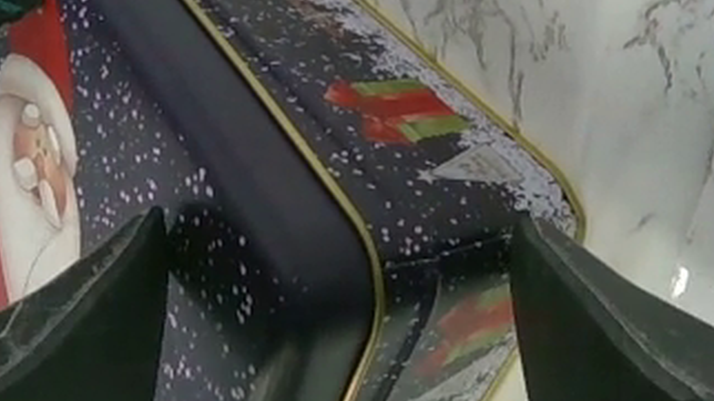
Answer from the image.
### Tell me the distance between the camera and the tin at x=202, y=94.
15.1 centimetres

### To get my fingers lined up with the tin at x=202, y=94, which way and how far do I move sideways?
Left 2.4 centimetres

